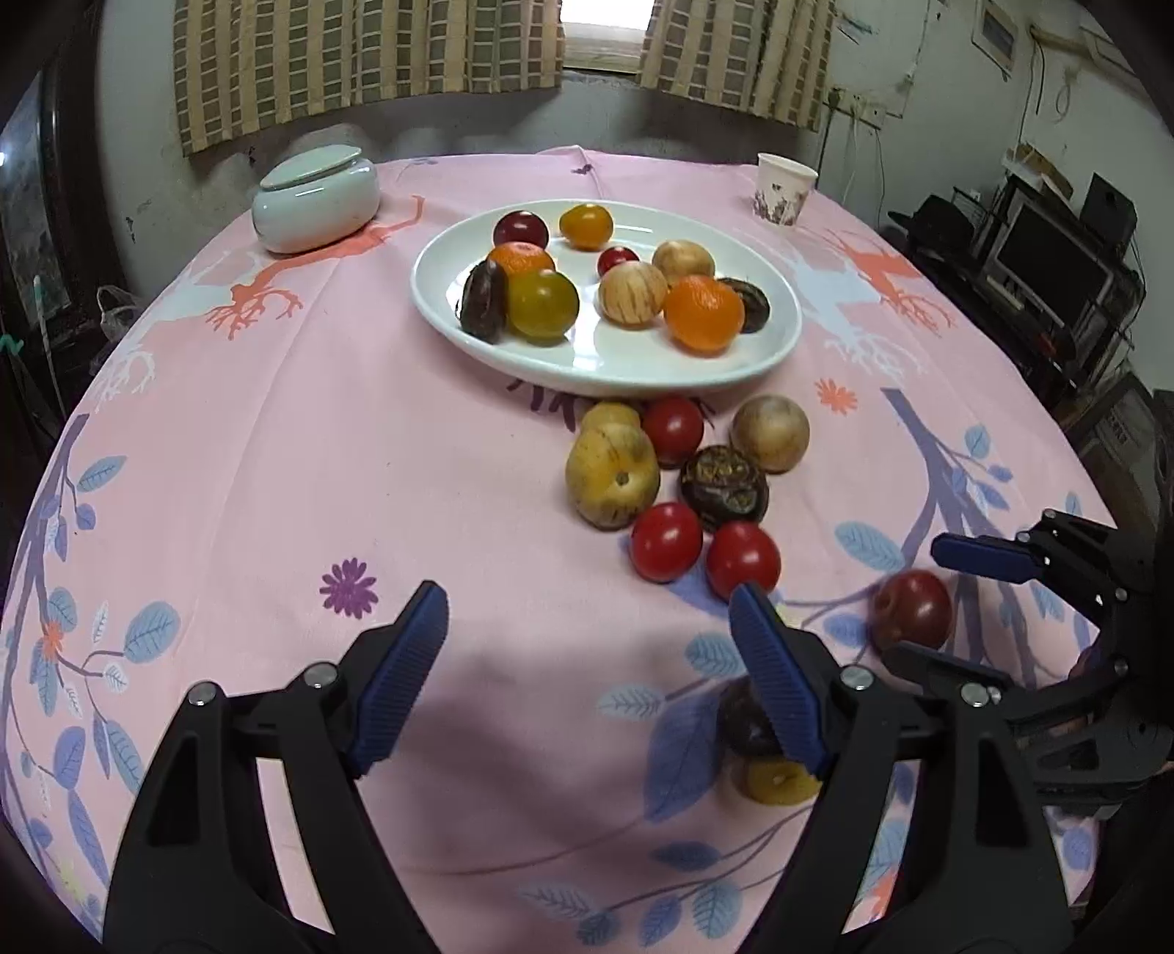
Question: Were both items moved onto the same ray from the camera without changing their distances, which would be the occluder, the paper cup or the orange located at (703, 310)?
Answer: the orange

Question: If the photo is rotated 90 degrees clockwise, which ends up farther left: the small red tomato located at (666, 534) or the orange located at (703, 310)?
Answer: the small red tomato

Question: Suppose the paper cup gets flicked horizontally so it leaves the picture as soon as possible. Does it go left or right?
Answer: right

